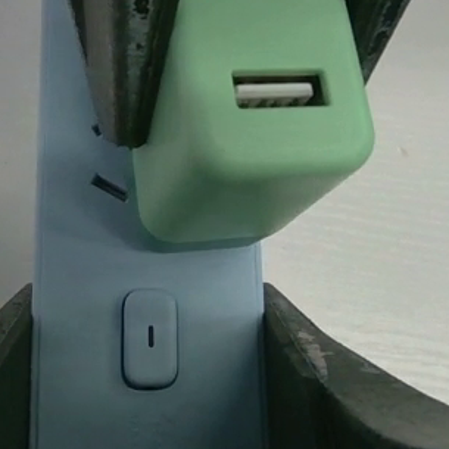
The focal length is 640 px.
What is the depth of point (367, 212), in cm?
21.0
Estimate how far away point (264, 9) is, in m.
0.081
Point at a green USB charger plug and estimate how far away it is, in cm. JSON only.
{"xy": [261, 127], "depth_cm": 7.8}
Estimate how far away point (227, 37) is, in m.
0.080
